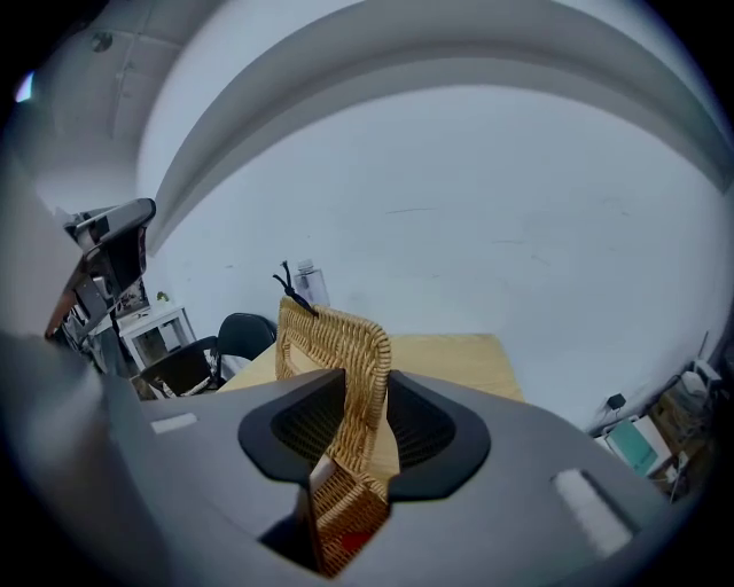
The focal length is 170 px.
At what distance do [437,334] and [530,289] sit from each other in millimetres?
241

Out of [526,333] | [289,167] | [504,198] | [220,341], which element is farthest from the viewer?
[220,341]

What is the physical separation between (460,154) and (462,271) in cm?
24.7

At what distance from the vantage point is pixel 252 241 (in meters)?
0.510

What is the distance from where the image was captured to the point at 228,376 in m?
0.969

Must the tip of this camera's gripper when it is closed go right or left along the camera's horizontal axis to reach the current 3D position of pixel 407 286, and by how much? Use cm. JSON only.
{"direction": "right", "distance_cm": 9.7}

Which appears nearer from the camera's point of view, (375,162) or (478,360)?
(478,360)

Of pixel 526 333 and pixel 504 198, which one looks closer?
pixel 504 198

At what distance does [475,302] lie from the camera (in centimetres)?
35.1

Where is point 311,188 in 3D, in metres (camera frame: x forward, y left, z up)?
(0.397, 0.147, 0.254)

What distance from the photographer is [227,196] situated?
50.3 cm

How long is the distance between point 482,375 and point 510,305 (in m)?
0.178

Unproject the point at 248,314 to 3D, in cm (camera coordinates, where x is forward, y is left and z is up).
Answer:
(58.1, 46.1, -10.5)

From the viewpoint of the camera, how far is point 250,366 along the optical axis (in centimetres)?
38.2

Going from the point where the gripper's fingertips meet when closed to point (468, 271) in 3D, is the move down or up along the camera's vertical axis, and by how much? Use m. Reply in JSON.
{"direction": "up", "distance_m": 0.088}

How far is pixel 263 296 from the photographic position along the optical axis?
0.559 meters

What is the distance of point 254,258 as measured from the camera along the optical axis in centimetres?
52.8

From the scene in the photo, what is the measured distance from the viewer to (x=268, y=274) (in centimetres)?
52.3

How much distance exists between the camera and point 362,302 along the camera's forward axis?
437 mm

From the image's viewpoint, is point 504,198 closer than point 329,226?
Yes

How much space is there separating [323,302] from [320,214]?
0.221 m

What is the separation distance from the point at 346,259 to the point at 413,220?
0.181 metres

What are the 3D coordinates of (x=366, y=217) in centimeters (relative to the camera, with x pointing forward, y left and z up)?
(37.8, 0.5, 16.0)

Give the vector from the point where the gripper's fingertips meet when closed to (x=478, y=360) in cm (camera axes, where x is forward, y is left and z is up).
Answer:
(18.7, -22.5, -9.2)

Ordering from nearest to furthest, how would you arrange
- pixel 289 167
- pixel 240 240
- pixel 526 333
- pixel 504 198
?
1. pixel 504 198
2. pixel 526 333
3. pixel 289 167
4. pixel 240 240

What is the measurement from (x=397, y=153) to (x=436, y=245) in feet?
0.720

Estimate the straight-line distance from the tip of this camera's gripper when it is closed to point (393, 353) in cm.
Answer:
28.3
